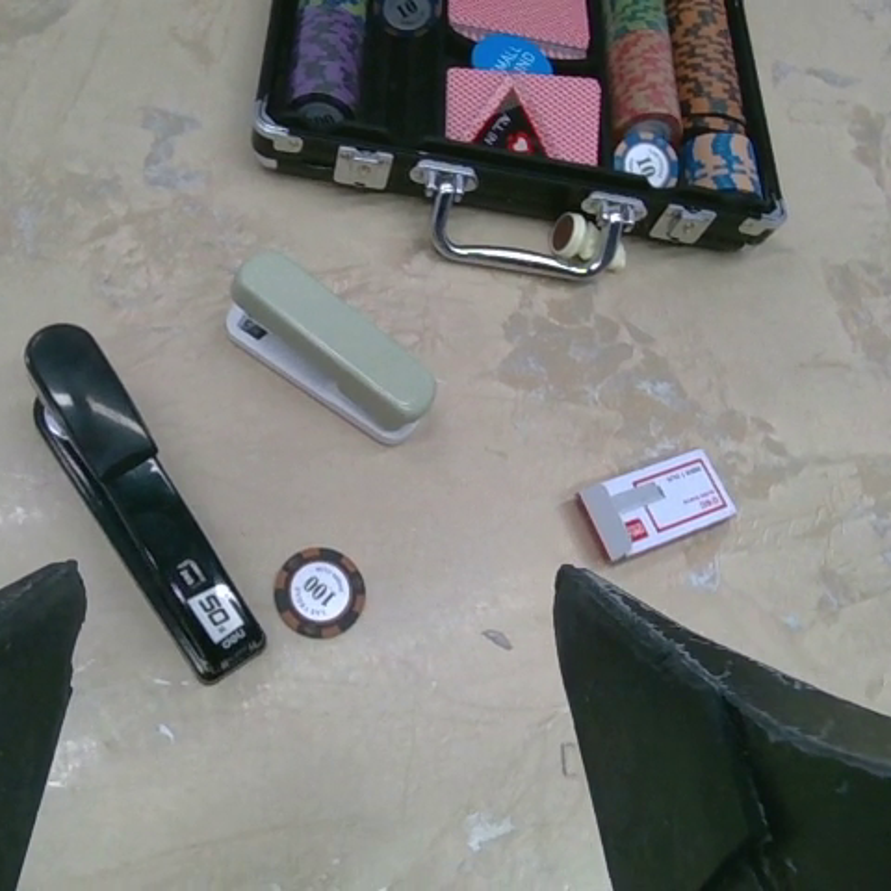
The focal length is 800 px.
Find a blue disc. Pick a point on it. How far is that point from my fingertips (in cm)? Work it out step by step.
Where the fingertips would meet: pixel (318, 583), depth ~ 14.8 cm
Blue disc: pixel (515, 54), depth ~ 47.1 cm
Ahead = object depth - fingertip depth = 47.1 - 14.8 = 32.3 cm
Right of the fingertips ~ 9.9 cm
Down from the fingertips ~ -26.0 cm
Distance = sqrt(ahead**2 + right**2 + down**2) = sqrt(32.3**2 + 9.9**2 + (-26.0)**2) = 42.6 cm
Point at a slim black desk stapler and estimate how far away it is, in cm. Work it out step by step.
Pixel: (142, 498)
Edges: (37, 333), (235, 669)
Apparent span = sqrt((235 - 37)**2 + (669 - 333)**2) = 390 px
True span ~ 14.8 cm
Distance from the camera = focal length * true span / apparent span = 800 * 14.8 / 390 = 30.4 cm
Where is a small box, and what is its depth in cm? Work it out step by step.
Pixel: (658, 503)
Edges: (642, 468), (672, 540)
Apparent span = sqrt((672 - 642)**2 + (540 - 468)**2) = 78 px
True span ~ 3.7 cm
Distance from the camera = focal length * true span / apparent span = 800 * 3.7 / 78 = 37.9 cm
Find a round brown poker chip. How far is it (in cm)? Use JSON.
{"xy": [320, 591], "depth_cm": 34.8}
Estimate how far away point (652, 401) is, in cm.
42.2
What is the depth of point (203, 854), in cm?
30.3
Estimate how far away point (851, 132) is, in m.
0.54
